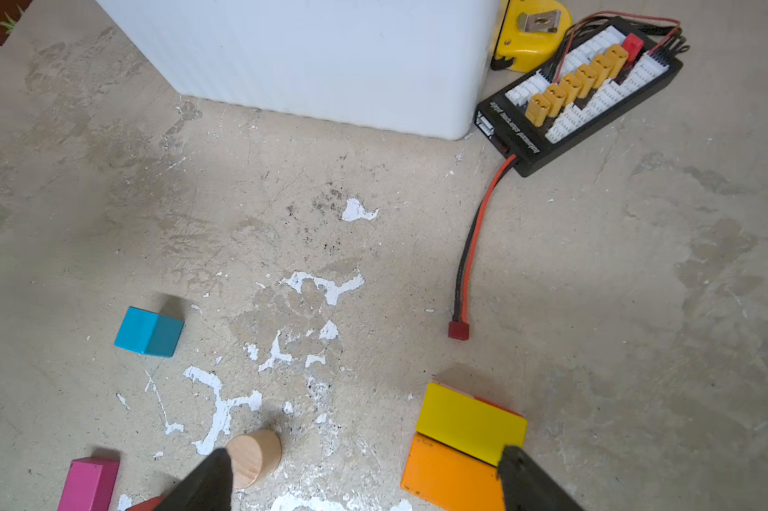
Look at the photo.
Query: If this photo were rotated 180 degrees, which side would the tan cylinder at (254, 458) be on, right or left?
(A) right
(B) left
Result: A
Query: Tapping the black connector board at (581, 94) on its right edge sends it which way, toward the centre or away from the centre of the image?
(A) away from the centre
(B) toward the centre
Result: B
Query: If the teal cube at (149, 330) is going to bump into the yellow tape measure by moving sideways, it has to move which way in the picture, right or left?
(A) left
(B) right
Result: B
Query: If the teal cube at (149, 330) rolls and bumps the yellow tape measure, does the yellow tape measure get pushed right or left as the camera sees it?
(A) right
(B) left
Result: A
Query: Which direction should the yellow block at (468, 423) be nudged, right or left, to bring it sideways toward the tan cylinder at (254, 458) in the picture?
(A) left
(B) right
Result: A
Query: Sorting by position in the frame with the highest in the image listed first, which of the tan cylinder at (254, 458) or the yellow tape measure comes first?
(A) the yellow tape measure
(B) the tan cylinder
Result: A
